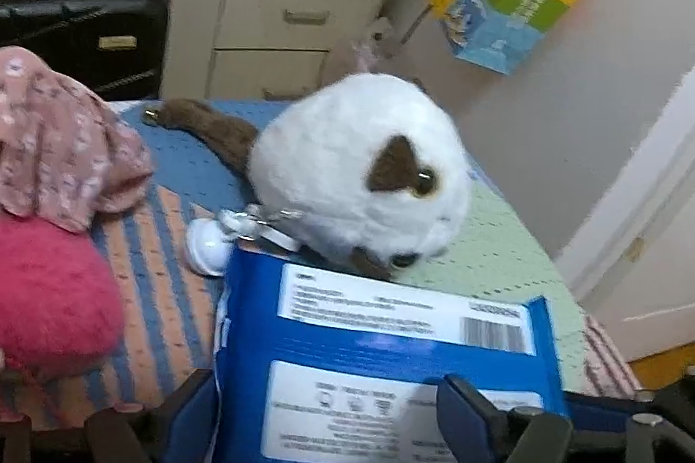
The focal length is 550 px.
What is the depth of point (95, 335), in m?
0.14
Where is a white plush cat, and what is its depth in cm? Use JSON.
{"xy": [361, 165], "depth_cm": 17.1}
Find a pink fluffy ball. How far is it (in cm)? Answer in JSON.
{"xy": [18, 296], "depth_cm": 12.9}
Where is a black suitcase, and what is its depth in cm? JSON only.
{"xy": [47, 19], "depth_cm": 58.4}
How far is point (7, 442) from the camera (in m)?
0.08
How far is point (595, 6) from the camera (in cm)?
61.2
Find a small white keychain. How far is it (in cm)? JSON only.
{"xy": [208, 244], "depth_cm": 18.6}
